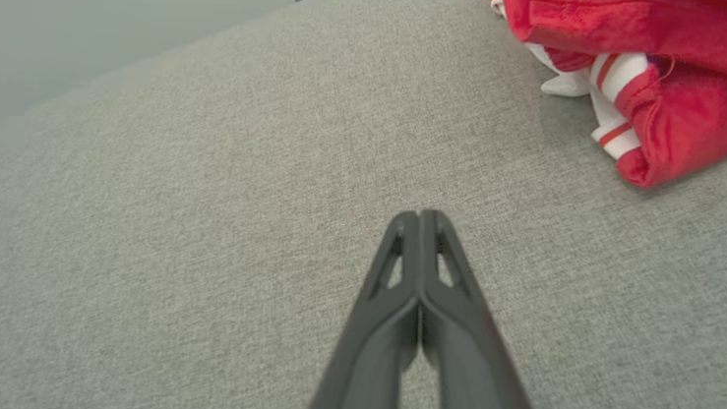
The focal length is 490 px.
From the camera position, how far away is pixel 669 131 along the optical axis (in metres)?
0.151

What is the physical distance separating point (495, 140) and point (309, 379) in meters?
0.115

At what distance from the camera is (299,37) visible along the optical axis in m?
0.325

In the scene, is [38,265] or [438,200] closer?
[438,200]

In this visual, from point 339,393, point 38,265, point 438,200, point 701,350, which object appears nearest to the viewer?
point 339,393

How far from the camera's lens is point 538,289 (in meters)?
0.154

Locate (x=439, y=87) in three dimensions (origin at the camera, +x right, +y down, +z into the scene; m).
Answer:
(0.037, -0.056, 0.231)

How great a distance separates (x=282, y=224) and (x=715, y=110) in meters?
0.166

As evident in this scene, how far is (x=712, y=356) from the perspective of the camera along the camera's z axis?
12.6 cm

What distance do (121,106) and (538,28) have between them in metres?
0.306

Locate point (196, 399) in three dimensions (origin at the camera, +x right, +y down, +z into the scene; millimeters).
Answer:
(-57, 67, 175)

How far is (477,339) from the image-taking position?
6.9cm

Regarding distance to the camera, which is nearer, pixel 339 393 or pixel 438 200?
pixel 339 393

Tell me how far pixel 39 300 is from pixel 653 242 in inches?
10.20

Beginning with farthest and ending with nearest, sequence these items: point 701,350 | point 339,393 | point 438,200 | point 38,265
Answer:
point 38,265 → point 438,200 → point 701,350 → point 339,393

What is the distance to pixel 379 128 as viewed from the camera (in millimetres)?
227

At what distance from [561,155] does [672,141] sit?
3.9 centimetres

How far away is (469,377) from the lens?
0.065 metres

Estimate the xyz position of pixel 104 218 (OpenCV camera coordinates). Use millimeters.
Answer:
(-132, 7, 259)

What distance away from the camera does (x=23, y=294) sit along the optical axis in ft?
0.799

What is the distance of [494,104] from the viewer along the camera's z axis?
210 millimetres

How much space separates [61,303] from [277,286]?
0.364 ft
